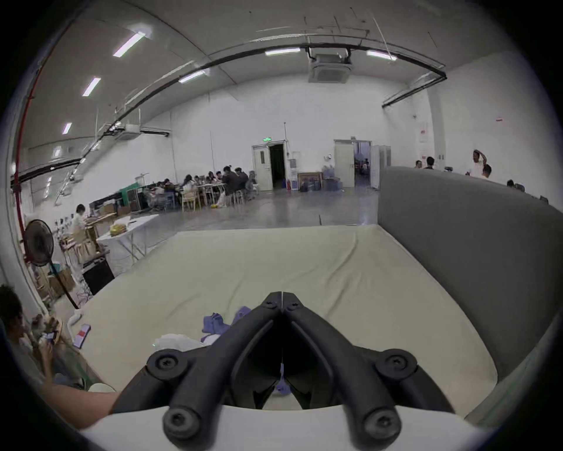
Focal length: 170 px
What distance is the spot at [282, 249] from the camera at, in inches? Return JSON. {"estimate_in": 41.5}
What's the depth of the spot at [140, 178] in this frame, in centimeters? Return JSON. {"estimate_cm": 751.4}
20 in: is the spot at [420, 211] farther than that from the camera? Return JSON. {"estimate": true}
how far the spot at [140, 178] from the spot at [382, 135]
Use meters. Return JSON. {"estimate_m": 13.187}
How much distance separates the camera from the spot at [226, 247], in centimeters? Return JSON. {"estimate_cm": 115.0}
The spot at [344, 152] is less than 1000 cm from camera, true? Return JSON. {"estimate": true}
